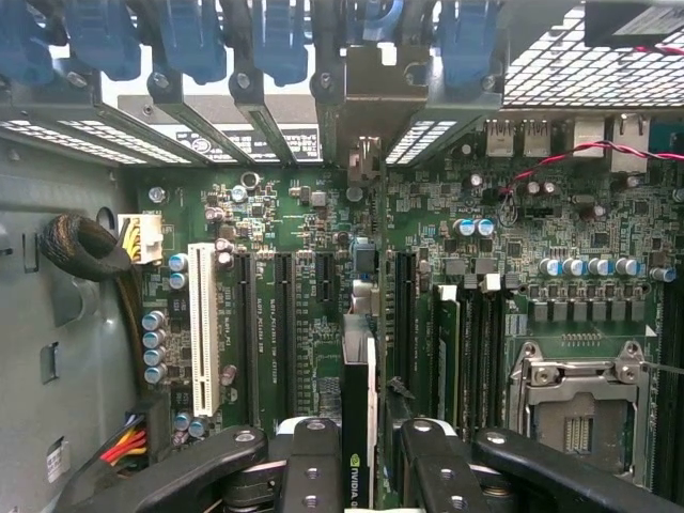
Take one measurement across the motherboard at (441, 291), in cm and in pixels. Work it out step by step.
True size ~ 27.3 cm
Opposite edges: (144, 267), (661, 310)
Size in pixels = sqrt((661 - 144)**2 + (310 - 267)**2) = 519 px
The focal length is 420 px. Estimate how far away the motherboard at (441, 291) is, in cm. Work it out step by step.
Depth = focal length * true size / size in pixels = 420 * 27.3 / 519 = 22.1 cm
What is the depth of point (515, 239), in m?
0.217
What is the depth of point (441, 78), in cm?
10.3
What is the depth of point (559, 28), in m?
0.106
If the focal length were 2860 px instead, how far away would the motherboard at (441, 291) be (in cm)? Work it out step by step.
Depth = focal length * true size / size in pixels = 2860 * 27.3 / 519 = 150.4 cm
